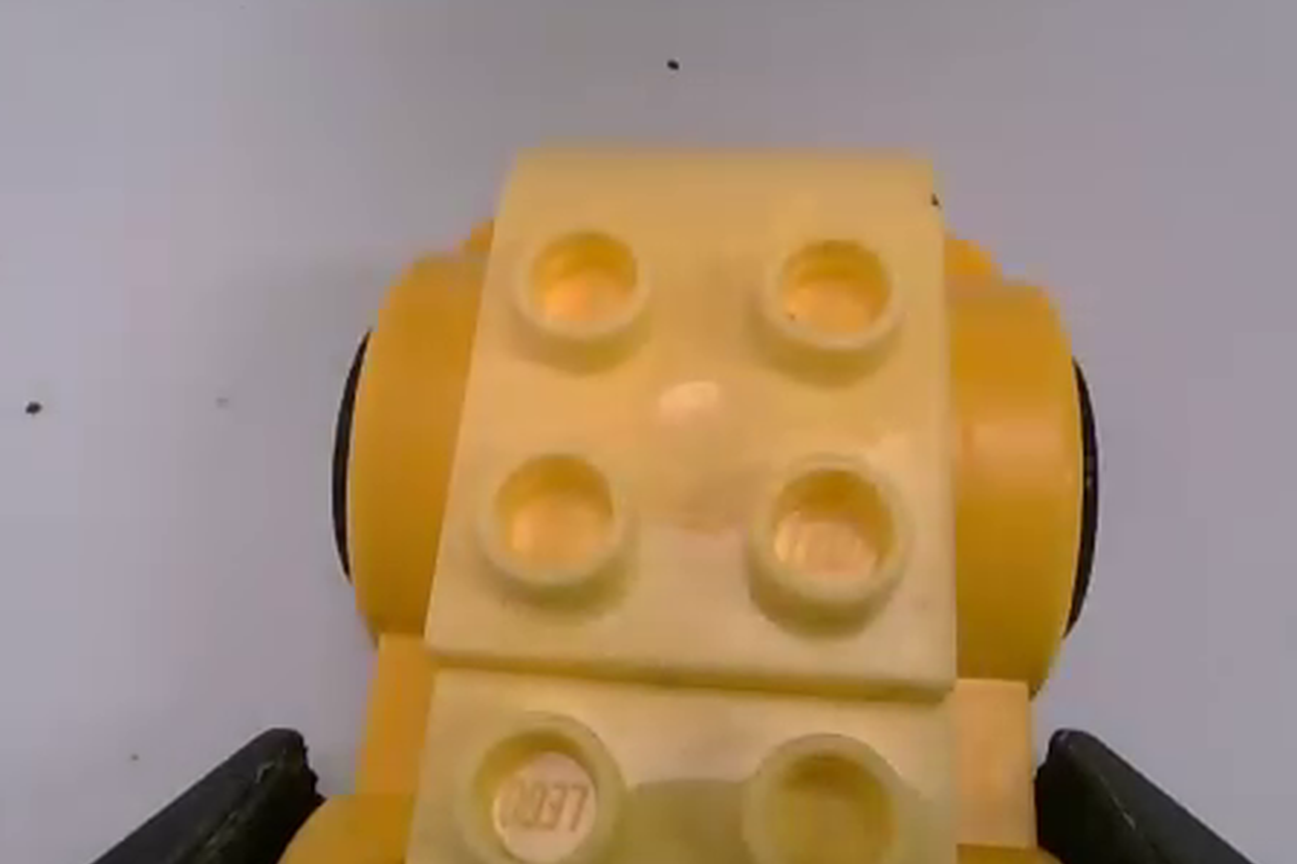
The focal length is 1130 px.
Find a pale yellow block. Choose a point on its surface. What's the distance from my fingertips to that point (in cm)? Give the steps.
Where the fingertips would meet: pixel (663, 799), depth ≈ 9.5 cm
Pale yellow block: pixel (700, 486), depth ≈ 7.1 cm
Ahead = object depth - fingertip depth = 7.1 - 9.5 = -2.4 cm
Right of the fingertips ≈ 0.2 cm
Down from the fingertips ≈ -2.8 cm
Straight-line distance = √(ahead² + right² + down²) = √((-2.4)² + 0.2² + (-2.8)²) = 3.7 cm
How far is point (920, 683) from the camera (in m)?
0.067
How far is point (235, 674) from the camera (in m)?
0.109
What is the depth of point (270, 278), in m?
0.129
